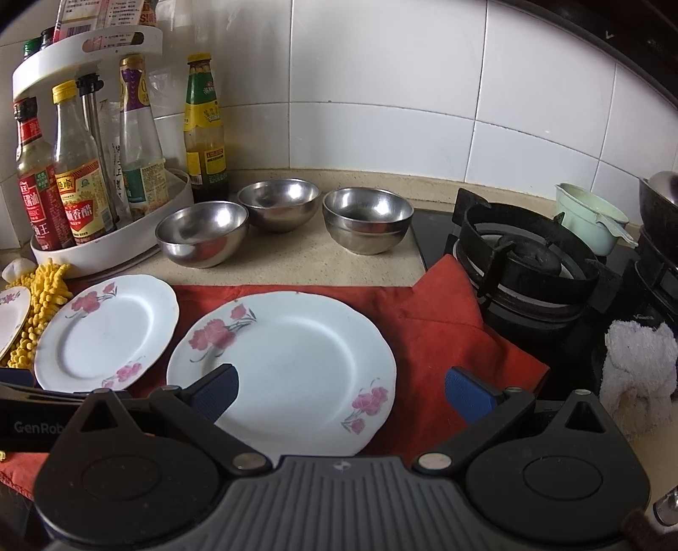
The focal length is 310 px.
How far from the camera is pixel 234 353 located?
245 millimetres

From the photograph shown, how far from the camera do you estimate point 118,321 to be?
26.3cm

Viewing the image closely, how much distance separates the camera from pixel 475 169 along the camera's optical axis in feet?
1.710

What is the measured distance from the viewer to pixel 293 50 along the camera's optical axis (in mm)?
401

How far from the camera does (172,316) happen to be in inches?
10.43

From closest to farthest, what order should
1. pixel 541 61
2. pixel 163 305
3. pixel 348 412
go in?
pixel 348 412 → pixel 163 305 → pixel 541 61

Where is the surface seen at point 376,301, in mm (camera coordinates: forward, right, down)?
(309, 36, 9)

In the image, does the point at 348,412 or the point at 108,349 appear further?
the point at 108,349

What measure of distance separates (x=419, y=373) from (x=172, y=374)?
0.193 meters

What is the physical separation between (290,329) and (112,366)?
16.8 centimetres

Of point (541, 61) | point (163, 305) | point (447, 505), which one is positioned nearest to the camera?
point (447, 505)

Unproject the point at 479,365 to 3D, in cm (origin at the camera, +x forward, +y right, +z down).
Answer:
(21.9, 10.5, 5.6)

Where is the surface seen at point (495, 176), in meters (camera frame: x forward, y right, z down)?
(0.525, 0.299, -0.220)

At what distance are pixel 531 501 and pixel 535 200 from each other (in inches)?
25.88

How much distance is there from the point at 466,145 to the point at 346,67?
25.1 centimetres

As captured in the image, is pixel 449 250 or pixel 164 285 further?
pixel 449 250

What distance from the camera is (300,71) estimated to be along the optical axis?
426mm

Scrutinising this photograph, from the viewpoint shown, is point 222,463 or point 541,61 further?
point 541,61

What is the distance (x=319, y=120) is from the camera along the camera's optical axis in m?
0.480

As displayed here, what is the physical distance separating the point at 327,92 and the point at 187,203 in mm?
289

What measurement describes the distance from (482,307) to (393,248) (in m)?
0.140

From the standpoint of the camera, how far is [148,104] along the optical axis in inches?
11.27

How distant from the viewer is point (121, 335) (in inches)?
9.91
